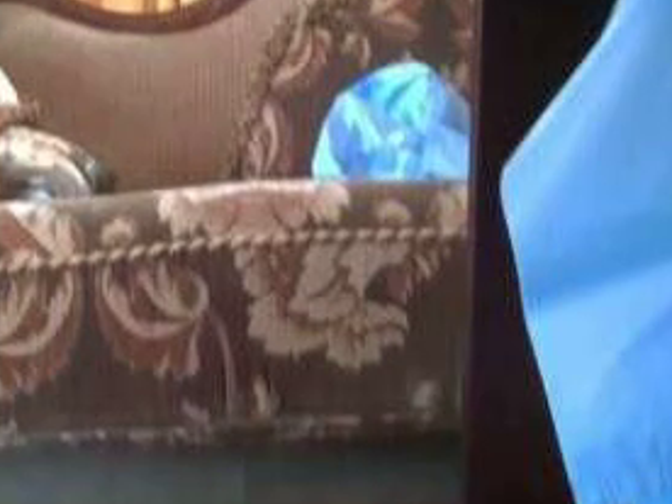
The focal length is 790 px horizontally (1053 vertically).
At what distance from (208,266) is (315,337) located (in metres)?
0.139

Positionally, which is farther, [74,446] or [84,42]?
[84,42]

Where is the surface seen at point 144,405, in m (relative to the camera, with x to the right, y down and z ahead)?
(-0.225, 0.135, 0.903)

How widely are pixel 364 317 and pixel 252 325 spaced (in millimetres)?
130

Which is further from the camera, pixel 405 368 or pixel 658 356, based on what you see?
pixel 405 368

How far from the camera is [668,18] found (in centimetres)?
26.8

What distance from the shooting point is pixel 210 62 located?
1804mm

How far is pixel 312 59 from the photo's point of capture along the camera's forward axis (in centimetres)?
154.4

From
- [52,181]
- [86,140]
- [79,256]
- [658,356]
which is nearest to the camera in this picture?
[658,356]

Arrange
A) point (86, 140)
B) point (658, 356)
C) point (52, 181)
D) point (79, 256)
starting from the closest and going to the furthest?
1. point (658, 356)
2. point (79, 256)
3. point (52, 181)
4. point (86, 140)

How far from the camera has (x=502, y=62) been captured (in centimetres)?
61.4

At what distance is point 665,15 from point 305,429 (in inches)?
27.70

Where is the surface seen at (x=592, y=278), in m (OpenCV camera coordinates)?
(0.082, 0.007, 0.273)

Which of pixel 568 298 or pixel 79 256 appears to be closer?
pixel 568 298

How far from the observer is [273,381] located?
916 millimetres

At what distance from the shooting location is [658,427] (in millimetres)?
257

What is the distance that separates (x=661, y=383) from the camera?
0.850ft

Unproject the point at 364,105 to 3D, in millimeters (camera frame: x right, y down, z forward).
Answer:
(41, -179, 1358)

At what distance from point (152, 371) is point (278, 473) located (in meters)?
0.210

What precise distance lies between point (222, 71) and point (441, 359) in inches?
40.08

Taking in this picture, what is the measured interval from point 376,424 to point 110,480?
34.9 cm

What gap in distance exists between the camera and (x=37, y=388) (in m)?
0.892

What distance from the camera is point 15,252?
2.985 feet
